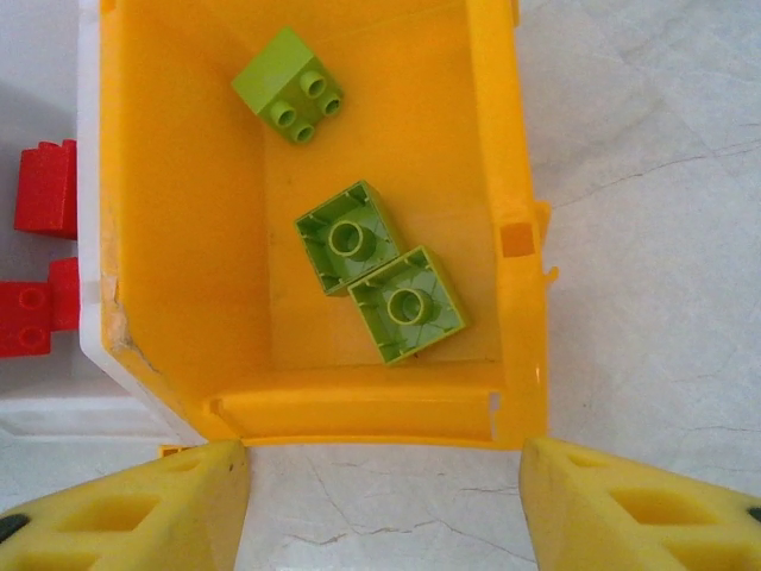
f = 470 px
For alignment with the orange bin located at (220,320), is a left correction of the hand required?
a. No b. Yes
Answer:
b
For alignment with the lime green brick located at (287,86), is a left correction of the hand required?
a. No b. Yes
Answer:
b
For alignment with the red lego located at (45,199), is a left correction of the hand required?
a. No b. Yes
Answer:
b
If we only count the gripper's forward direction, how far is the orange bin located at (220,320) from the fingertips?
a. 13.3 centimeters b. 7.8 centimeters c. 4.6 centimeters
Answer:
b
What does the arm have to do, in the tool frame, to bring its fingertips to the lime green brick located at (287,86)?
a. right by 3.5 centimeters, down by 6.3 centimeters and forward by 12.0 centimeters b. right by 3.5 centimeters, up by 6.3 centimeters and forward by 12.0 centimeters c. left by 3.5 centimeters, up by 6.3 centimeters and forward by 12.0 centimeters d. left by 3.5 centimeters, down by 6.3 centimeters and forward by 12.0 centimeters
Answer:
c
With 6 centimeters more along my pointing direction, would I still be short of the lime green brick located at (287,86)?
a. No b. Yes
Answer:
b
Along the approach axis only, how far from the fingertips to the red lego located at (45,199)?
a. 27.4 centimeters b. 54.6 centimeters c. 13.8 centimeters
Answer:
c
